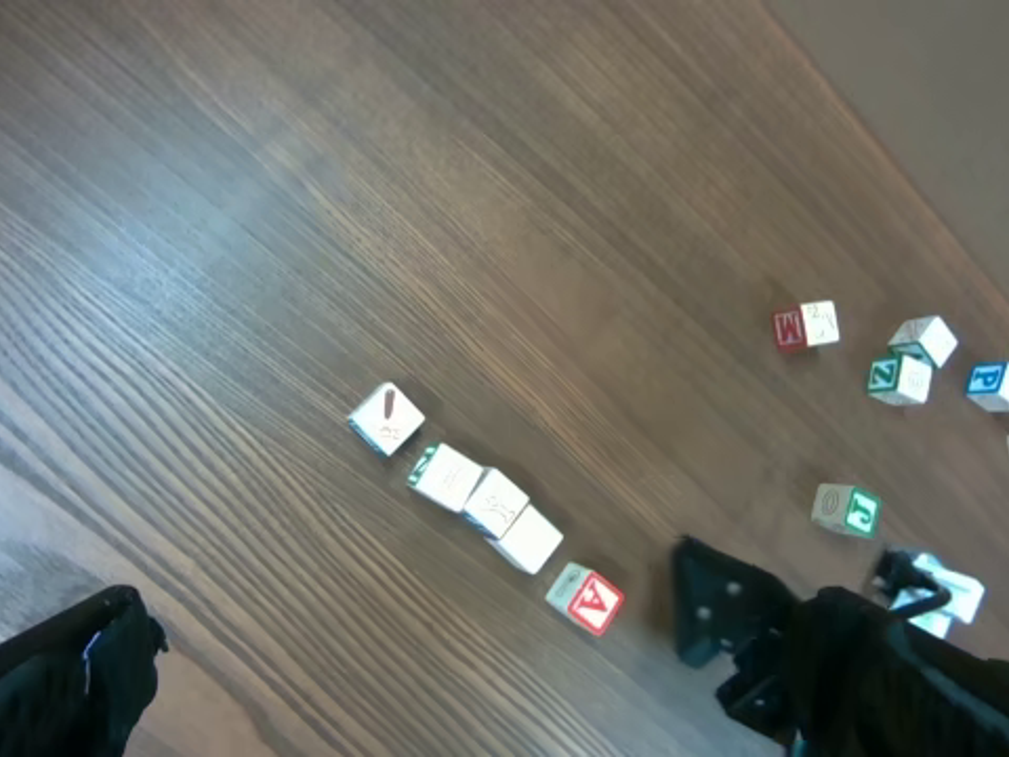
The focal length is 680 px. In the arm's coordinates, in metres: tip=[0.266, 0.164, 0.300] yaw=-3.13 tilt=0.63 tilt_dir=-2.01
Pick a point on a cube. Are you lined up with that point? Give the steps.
Cube: pixel (593, 602)
Where the gripper would land if lowered straight down: (316, 490)
Error right in the picture ≈ 0.163 m
Error up in the picture ≈ -0.066 m
Picture right, in the arm's axes = (cos(yaw), sin(yaw)) = (cos(-3.13), sin(-3.13)) = (-1.000, -0.012)
Picture up, in the arm's axes = (-sin(yaw), cos(yaw)) = (0.012, -1.000)
Move = error right * picture right + error up * picture up = 0.163 * (-1.000, -0.012) + (-0.066) * (0.012, -1.000) = (-0.164, 0.064) m
New position = tip + move = (0.266, 0.164) + (-0.164, 0.064) = (0.102, 0.228) m
Distance to move = sqrt((-0.164)^2 + 0.064^2) = 0.176 m
Lined up (within 0.02 m)? 0.176 >= 0.02, so no
